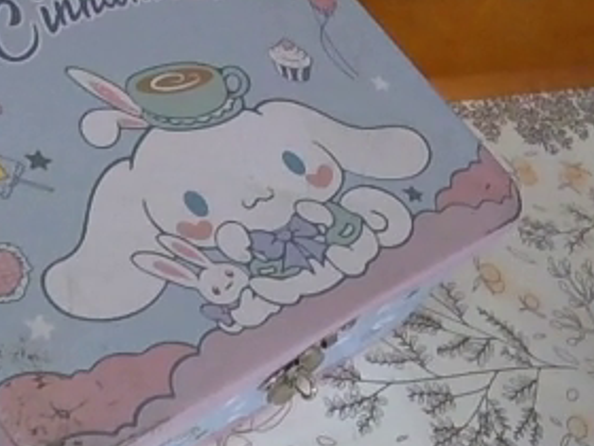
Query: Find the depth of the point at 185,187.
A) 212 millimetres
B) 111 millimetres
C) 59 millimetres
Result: A)
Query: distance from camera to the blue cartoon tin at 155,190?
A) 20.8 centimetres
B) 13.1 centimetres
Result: A)
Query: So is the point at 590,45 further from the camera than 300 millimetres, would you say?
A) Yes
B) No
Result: A)
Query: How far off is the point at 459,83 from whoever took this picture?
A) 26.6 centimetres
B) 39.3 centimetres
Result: B)
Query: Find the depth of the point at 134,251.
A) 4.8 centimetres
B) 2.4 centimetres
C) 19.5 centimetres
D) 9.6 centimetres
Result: C)
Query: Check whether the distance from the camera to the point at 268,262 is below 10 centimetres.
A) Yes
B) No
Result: B)
